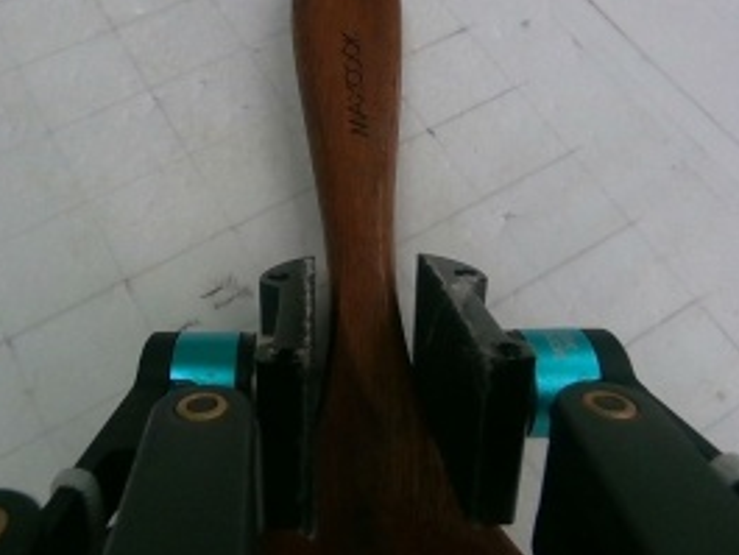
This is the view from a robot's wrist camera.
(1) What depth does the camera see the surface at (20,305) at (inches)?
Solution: Roughly 4.2 in.
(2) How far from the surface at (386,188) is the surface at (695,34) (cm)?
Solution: Roughly 10.0 cm.
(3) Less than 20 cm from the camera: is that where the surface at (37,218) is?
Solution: Yep.
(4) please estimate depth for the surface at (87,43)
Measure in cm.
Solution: Roughly 13.1 cm.
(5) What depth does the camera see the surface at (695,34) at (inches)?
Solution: Roughly 6.0 in.
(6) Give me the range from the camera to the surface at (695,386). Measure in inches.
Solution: Roughly 4.7 in.
